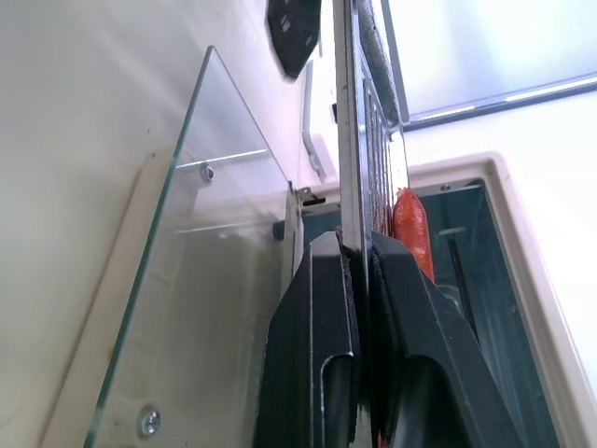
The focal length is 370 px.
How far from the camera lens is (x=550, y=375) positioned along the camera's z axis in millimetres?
185

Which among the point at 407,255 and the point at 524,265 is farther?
the point at 524,265

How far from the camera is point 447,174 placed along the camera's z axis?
275 mm

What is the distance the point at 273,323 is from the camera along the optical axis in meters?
0.07

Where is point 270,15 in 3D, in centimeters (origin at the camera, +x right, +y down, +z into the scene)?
(-1.0, -9.3, 16.3)

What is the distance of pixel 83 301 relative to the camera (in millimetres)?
132

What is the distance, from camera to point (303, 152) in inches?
17.86

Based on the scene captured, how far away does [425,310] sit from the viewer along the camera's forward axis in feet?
0.20

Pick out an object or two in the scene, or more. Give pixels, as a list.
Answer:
- door (201, 280)

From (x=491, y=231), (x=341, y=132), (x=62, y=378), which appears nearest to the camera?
(x=341, y=132)

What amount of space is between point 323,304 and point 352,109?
0.150 feet

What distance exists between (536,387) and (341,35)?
0.683 ft

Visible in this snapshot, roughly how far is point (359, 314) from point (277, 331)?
0.02 meters

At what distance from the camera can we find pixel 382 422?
0.06 m

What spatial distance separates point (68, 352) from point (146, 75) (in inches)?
5.45

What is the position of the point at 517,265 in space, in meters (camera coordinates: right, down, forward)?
(0.133, 0.025, 0.218)

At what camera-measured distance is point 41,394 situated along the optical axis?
0.11 metres

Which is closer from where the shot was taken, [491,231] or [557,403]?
[557,403]
